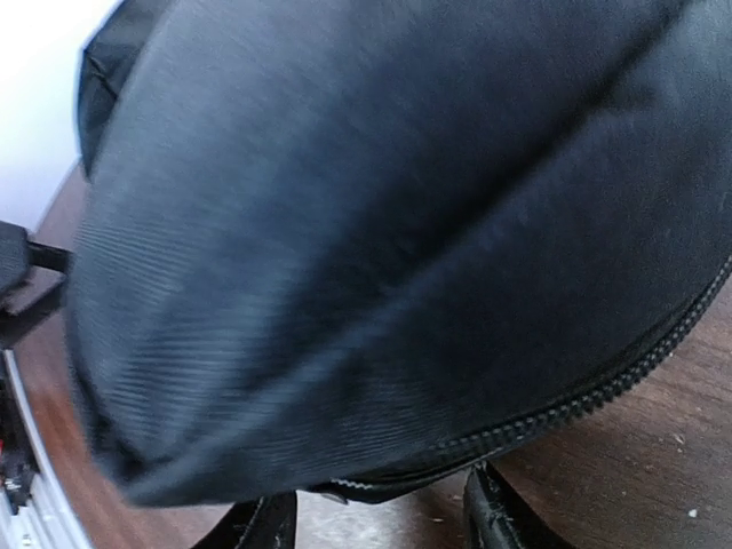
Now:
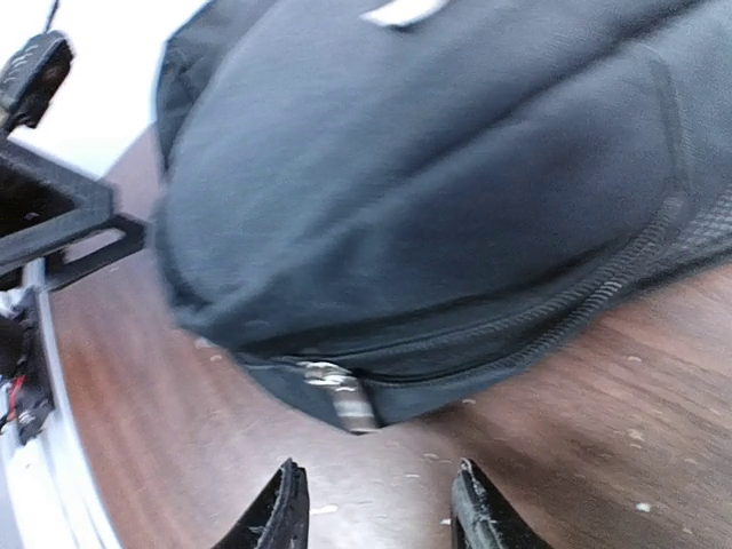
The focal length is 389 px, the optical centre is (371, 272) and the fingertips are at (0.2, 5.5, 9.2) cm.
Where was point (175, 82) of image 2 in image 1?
[96, 96]
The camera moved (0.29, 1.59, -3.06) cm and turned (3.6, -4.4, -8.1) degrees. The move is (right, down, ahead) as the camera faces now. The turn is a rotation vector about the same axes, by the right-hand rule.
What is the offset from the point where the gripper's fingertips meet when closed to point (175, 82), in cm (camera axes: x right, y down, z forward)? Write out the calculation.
In image 1: (96, 96)
Lens distortion: too large to triangulate
Depth ≈ 20.6 cm
Right of the camera ≈ -12.5 cm
Down from the camera ≈ -12.1 cm
Offset = (right, down, depth) - fingertips = (-12.5, -12.1, 20.6) - (0.2, 5.5, 9.2) = (-12.7, -17.6, 11.4) cm
Between the fingers? no
